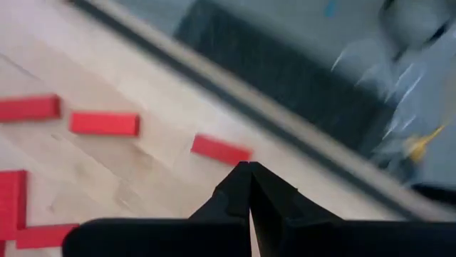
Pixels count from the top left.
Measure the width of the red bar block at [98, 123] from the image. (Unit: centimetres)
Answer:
2.9 centimetres.
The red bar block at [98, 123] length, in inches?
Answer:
3.6 inches.
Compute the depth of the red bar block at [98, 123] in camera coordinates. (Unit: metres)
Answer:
0.300 metres.
